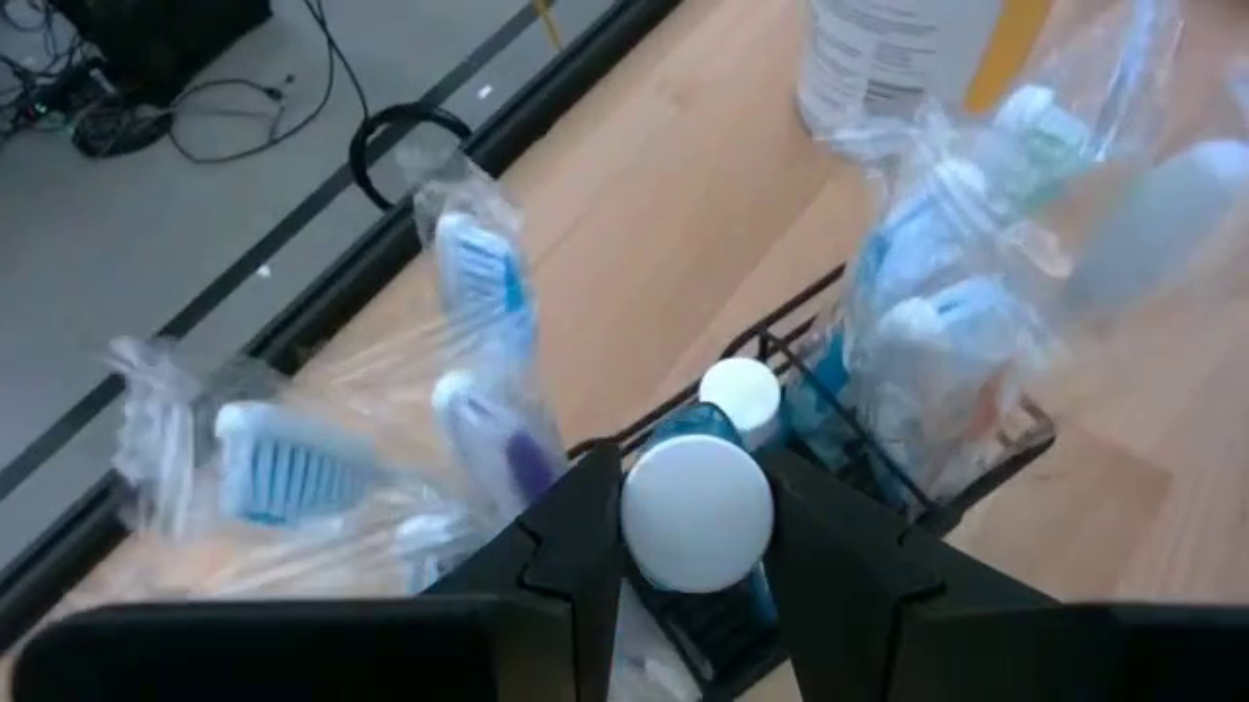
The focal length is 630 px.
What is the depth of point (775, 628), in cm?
22.4
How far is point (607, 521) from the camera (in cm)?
7.9
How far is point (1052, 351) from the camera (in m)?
0.269
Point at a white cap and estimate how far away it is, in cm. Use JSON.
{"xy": [695, 500], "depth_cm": 8.9}
